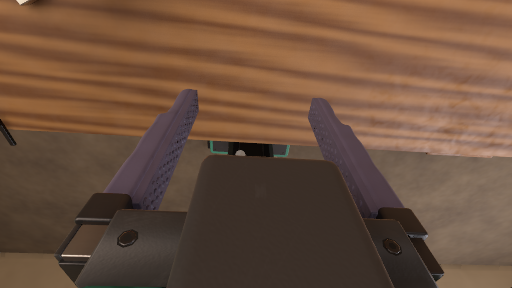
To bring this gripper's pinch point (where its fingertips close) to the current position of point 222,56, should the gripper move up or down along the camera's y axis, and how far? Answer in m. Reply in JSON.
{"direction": "up", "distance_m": 0.132}

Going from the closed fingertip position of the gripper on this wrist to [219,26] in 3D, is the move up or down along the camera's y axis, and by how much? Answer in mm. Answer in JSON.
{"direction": "up", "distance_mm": 173}

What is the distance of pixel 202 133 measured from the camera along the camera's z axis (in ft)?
1.699

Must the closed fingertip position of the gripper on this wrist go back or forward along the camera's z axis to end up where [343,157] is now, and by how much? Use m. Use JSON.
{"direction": "back", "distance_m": 0.058}

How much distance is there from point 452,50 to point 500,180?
1910 millimetres

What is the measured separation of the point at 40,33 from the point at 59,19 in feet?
0.158

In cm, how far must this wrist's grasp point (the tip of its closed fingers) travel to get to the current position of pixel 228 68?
29.5

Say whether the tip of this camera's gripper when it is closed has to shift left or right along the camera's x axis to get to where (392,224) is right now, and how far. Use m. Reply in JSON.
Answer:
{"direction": "right", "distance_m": 0.040}

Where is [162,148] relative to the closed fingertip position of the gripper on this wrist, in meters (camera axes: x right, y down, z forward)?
(-0.041, 0.031, -0.064)

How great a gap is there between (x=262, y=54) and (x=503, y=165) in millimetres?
2054

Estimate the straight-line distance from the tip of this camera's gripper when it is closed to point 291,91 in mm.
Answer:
314

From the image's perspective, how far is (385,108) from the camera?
0.488m

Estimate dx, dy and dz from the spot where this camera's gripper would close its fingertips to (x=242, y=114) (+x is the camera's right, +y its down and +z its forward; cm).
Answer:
(-2.8, -3.5, 32.5)

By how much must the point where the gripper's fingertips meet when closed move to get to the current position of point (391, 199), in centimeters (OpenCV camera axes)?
(5.3, 5.0, -7.9)

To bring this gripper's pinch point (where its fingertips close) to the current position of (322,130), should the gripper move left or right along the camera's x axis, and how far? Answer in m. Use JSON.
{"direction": "right", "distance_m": 0.041}

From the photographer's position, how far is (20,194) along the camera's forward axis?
165.7 centimetres

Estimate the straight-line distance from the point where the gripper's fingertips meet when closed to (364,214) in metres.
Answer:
0.106

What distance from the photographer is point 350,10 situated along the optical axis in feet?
1.247

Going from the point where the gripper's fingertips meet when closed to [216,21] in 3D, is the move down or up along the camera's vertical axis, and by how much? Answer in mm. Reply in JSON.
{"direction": "up", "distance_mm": 179}

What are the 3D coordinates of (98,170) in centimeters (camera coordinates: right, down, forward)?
(-105.8, 17.8, 153.3)
